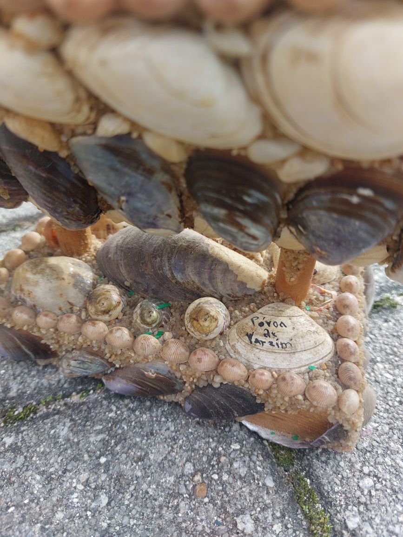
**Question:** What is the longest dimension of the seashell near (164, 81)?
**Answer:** 4.8 centimeters

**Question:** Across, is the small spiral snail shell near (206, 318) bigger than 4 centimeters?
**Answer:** nope

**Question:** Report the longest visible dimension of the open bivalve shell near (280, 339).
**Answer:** 3.9 centimeters

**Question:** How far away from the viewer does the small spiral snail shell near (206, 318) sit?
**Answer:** 17.8 centimeters

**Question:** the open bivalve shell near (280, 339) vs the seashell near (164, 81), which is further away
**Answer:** the open bivalve shell

